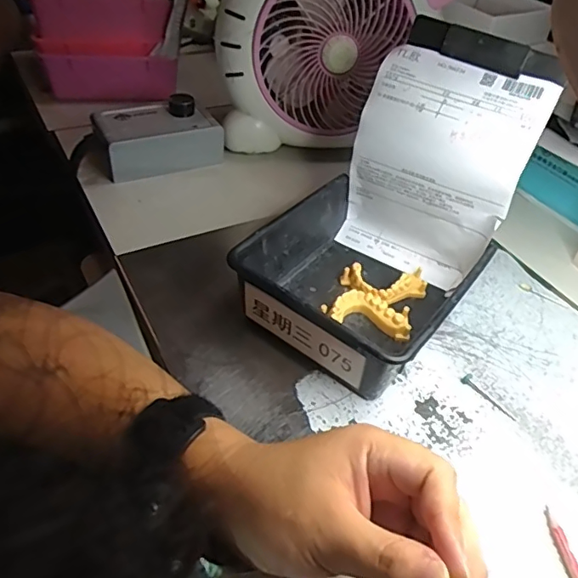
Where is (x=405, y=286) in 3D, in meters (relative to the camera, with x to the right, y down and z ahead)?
(0.106, -0.002, 0.479)

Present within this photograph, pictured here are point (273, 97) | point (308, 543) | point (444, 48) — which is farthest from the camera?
point (273, 97)

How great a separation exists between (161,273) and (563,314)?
379mm

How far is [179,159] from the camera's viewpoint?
606 millimetres

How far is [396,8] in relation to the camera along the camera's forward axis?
0.57 metres

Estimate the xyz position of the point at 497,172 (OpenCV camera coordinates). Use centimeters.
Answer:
(16.9, -9.4, 41.6)

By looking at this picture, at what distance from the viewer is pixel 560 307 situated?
19.75 inches

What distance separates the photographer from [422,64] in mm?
450

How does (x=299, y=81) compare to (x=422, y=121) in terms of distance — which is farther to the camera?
(x=299, y=81)

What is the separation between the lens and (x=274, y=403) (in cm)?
39.4

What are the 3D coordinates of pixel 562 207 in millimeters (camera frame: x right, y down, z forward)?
(335, -99, 631)

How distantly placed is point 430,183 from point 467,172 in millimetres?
34

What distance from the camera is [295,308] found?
383mm

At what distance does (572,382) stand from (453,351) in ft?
0.32

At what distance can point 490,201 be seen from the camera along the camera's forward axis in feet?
1.42

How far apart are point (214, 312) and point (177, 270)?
0.06 metres

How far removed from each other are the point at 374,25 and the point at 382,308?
13.46 inches

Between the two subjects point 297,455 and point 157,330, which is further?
point 157,330

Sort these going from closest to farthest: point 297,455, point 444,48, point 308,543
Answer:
1. point 308,543
2. point 297,455
3. point 444,48

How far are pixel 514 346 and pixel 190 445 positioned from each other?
0.993 feet

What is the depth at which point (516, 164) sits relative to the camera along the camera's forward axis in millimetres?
409

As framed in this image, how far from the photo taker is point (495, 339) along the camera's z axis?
46.1 cm
